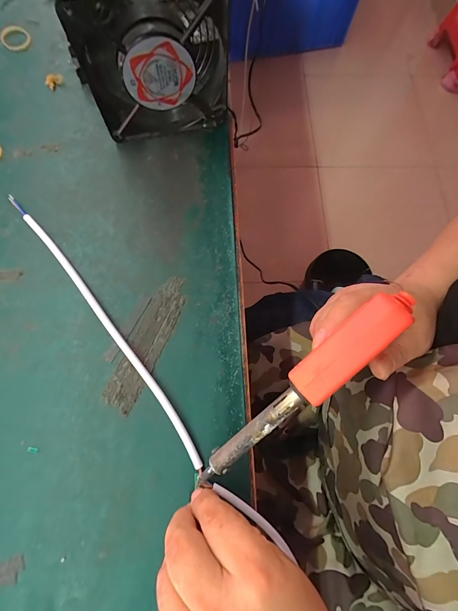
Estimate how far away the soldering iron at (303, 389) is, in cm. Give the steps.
Opposite edges: (198, 485), (408, 294)
Real size across the view ≈ 19.1 cm
Size in pixels = sqrt((408 - 198)^2 + (485 - 294)^2) = 284 px
Focal length ≈ 300 px
Depth = focal length * real size / size in pixels = 300 * 19.1 / 284 = 20.2 cm
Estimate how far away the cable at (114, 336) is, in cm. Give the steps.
Opposite edges: (11, 194), (201, 470)
Real size across the view ≈ 29.0 cm
Size in pixels = sqrt((201 - 11)^2 + (470 - 194)^2) = 335 px
Depth = focal length * real size / size in pixels = 300 * 29.0 / 335 = 26.0 cm
